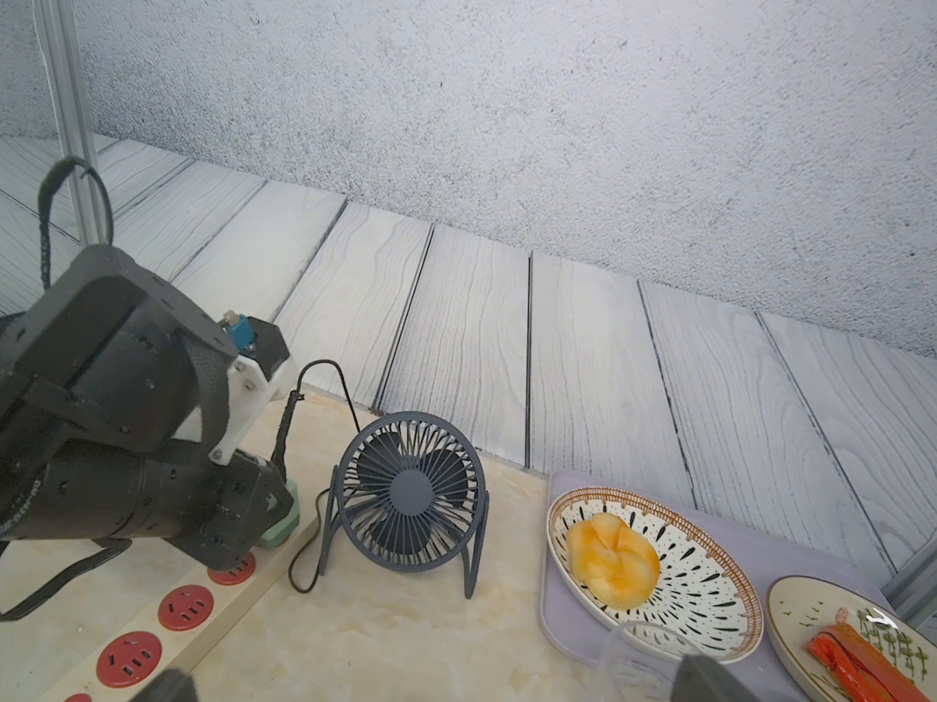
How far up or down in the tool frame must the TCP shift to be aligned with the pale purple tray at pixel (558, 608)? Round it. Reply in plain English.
The gripper's vertical error to the pale purple tray at pixel (558, 608), expressed in its own frame, is 24 cm down.
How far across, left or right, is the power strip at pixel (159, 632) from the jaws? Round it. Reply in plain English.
Lining my fingers up with the power strip at pixel (159, 632) takes a sideways move of 18 cm left.
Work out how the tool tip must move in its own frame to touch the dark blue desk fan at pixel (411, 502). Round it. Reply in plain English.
The hand-frame displacement from the fingertips to the dark blue desk fan at pixel (411, 502) is 1 cm left, 14 cm down and 25 cm forward.
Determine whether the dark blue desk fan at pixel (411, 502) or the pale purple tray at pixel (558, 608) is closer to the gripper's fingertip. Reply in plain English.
When the dark blue desk fan at pixel (411, 502) and the pale purple tray at pixel (558, 608) are compared by distance to the fingertips, the closer is the dark blue desk fan.
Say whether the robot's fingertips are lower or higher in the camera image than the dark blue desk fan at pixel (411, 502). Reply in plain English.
In the camera image, the robot's fingertips appear lower than the dark blue desk fan at pixel (411, 502).
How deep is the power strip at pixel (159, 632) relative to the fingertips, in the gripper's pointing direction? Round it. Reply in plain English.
Along the gripper's pointing direction, the power strip at pixel (159, 632) lies ahead of the fingertips by 16 cm.
